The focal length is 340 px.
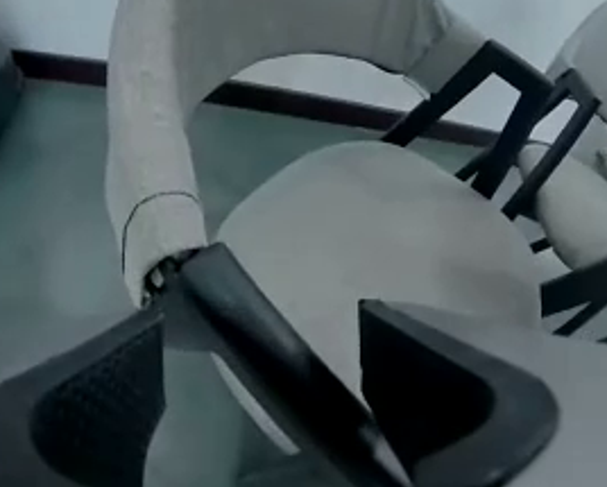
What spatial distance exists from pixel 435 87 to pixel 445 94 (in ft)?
0.06

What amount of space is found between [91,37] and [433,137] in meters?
1.25

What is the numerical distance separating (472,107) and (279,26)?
1119 millimetres

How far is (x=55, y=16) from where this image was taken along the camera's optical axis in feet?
2.00

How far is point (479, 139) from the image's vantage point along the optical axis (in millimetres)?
1318

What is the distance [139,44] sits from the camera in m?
0.12

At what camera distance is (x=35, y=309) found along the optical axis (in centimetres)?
57.3

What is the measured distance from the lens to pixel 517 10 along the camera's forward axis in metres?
0.81

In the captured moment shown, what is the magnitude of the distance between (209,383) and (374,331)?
2.102ft

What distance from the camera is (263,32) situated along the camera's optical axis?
28.9 cm

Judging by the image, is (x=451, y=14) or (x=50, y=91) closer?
(x=451, y=14)

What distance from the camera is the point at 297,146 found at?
39.49 inches

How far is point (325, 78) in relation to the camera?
3.109ft

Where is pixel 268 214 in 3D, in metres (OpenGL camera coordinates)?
(-0.038, 0.031, -0.377)

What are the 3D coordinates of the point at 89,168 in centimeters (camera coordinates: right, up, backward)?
(-51.6, 15.6, -71.7)

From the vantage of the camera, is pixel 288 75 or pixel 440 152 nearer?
pixel 288 75

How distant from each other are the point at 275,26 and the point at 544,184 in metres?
0.55

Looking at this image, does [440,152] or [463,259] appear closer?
[463,259]

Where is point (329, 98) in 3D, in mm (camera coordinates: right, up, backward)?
(91, 452, -1014)

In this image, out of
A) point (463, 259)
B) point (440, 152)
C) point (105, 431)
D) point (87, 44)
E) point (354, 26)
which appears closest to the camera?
point (105, 431)

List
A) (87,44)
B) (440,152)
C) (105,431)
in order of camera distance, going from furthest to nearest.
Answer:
(440,152)
(87,44)
(105,431)

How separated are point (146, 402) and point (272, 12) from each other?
0.33 meters

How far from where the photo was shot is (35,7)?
1.883 ft
